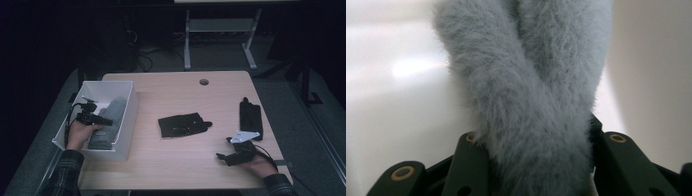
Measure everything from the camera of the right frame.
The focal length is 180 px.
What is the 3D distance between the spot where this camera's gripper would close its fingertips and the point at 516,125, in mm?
50

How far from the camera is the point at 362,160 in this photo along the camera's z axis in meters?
0.110

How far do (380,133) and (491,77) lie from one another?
0.099 metres

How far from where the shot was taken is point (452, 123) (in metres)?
0.129

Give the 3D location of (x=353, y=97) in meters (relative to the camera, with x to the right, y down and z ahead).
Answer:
(-0.106, 0.000, 0.113)

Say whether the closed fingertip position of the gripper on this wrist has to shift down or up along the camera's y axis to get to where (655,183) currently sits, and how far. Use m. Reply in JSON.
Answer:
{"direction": "down", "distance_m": 0.017}

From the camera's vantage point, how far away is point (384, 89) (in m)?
0.118

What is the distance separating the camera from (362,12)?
4.72 inches

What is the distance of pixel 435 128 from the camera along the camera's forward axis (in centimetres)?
12.5

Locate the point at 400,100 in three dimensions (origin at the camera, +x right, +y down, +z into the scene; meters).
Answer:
(-0.081, 0.001, 0.120)

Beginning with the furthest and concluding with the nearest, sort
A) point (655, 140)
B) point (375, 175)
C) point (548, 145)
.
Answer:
1. point (655, 140)
2. point (375, 175)
3. point (548, 145)

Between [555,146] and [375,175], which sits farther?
[375,175]

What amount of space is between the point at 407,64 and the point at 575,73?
0.380ft

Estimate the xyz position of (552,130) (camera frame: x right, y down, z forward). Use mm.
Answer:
(12, 12, 66)

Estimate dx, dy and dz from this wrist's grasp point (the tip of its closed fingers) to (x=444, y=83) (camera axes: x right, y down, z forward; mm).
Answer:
(-64, -18, 16)

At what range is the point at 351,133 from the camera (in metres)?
0.110

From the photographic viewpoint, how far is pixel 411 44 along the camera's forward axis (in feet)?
0.415

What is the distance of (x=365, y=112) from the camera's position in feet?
0.373

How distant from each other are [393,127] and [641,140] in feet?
0.684

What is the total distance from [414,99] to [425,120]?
17 mm

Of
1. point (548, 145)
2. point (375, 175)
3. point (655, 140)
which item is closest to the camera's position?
point (548, 145)

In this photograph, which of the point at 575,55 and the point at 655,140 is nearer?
the point at 575,55

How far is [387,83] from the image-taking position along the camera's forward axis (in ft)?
0.391

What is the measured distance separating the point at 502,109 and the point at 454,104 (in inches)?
2.93

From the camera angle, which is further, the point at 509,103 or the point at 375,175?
the point at 375,175

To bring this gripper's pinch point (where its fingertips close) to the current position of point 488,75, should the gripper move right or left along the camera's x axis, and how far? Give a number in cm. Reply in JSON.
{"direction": "left", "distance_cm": 2.1}
